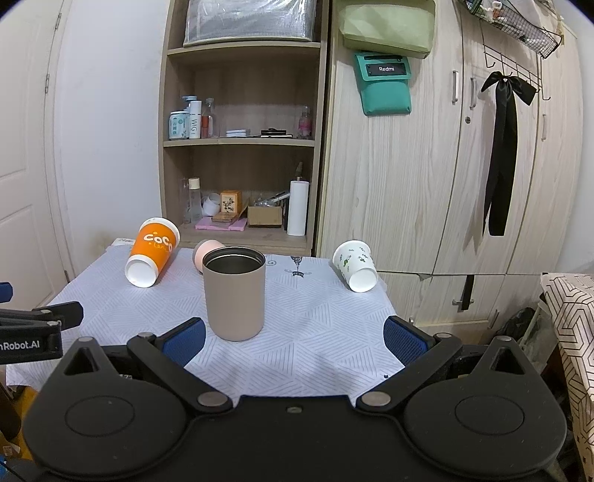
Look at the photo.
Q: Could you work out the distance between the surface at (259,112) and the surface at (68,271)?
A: approximately 137.7 centimeters
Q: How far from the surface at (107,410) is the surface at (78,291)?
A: approximately 49.4 centimeters
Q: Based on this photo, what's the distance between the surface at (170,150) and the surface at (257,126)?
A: approximately 34.9 centimeters
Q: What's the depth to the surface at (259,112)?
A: approximately 94.1 centimeters
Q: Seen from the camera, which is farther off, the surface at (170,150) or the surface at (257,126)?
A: the surface at (257,126)
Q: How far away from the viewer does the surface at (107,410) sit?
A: approximately 4.4 centimeters
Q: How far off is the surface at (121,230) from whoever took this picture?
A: approximately 121.8 centimeters
